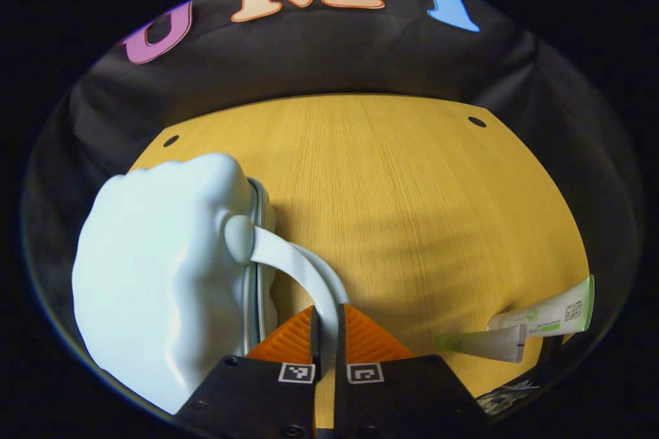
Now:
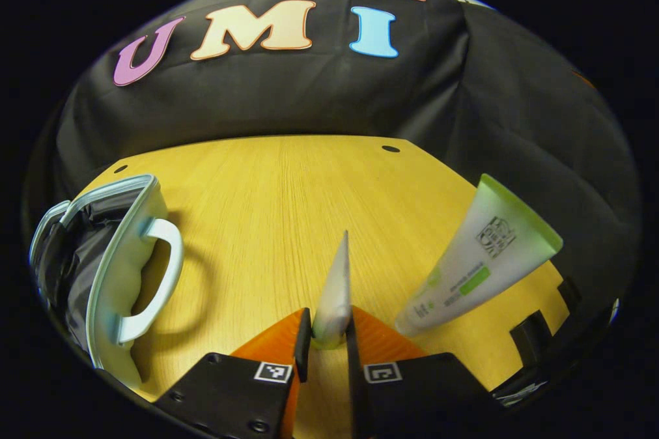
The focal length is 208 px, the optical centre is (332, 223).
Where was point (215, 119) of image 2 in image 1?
[281, 78]
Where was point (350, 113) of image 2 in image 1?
[433, 78]
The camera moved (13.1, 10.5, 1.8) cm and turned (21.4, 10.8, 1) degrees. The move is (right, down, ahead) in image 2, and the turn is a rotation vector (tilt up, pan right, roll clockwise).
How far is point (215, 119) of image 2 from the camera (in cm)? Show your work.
In image 1: (281, 78)
Lens distortion: too large to triangulate
Depth by eye ≈ 49.1 cm
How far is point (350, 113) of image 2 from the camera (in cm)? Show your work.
In image 1: (433, 78)
Lens distortion: too large to triangulate
Depth by eye ≈ 57.3 cm
